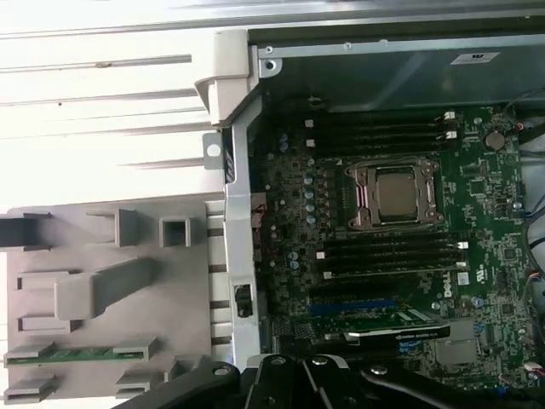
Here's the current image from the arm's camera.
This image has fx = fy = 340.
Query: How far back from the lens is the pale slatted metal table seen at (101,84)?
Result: Approximately 37.6 centimeters.
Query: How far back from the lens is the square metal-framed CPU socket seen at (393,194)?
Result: Approximately 35.6 centimeters.
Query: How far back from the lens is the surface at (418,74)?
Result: Approximately 28.0 centimeters.
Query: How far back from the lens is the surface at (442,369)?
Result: Approximately 35.6 centimeters.
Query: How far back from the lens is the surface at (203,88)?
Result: Approximately 22.2 centimeters.
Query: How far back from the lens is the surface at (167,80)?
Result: Approximately 37.7 centimeters.
